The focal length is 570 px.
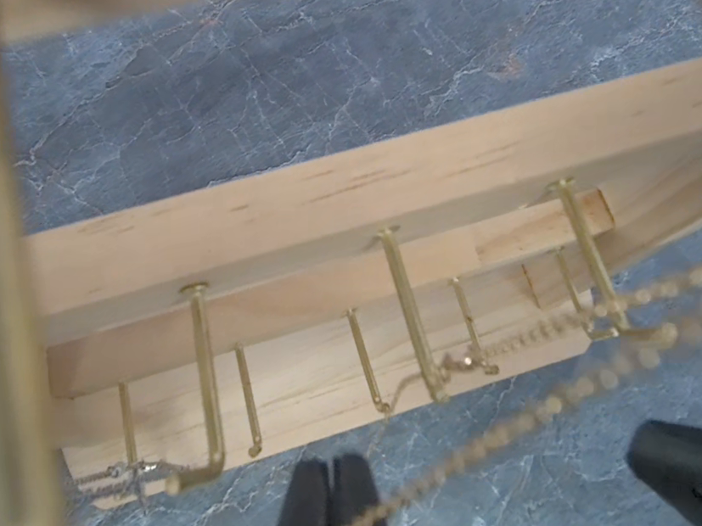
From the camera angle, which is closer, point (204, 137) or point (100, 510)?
point (100, 510)

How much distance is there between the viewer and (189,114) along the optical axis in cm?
31.0

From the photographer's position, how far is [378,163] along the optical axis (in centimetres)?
11.7

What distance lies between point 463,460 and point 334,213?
0.192 metres

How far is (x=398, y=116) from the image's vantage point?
32.1 cm

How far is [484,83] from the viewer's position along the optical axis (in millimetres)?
331

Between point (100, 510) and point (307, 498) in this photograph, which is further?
point (100, 510)

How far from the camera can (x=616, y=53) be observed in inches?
13.51

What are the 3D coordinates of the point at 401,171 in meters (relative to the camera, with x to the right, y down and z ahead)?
(0.010, -0.018, 0.117)

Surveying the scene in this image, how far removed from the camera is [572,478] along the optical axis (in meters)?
0.285

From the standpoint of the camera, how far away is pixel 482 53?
0.335m

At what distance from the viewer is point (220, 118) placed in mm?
312

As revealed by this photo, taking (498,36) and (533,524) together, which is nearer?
(533,524)

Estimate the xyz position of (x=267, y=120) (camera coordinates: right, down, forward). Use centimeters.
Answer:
(-4.8, -7.7, 31.4)

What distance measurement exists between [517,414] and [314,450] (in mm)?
96

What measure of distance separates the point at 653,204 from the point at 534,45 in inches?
7.87

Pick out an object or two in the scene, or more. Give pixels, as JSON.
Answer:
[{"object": "gold necklace", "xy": [463, 459]}]

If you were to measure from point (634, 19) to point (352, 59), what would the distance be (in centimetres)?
17.9
